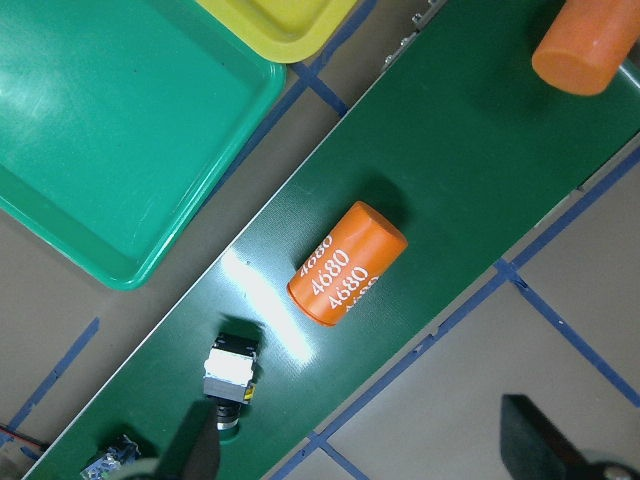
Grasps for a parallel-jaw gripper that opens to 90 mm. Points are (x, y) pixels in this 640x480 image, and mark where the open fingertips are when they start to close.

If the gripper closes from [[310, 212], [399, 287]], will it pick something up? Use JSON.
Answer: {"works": true}

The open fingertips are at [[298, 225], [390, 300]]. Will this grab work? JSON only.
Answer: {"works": true}

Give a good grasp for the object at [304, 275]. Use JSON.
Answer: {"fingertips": [[309, 233], [381, 291]]}

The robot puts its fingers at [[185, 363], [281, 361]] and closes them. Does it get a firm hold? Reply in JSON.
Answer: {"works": true}

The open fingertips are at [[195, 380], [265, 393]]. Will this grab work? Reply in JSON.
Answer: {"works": true}

